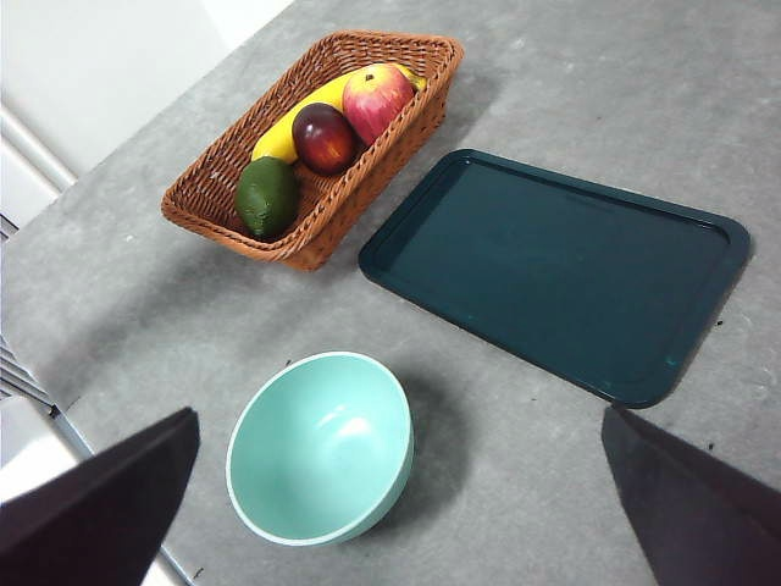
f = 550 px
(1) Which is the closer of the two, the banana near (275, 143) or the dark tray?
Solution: The dark tray.
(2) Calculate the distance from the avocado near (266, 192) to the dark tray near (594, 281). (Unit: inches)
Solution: 11.6 inches.
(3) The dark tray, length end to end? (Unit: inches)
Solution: 10.5 inches.
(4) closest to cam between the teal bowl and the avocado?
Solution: The teal bowl.
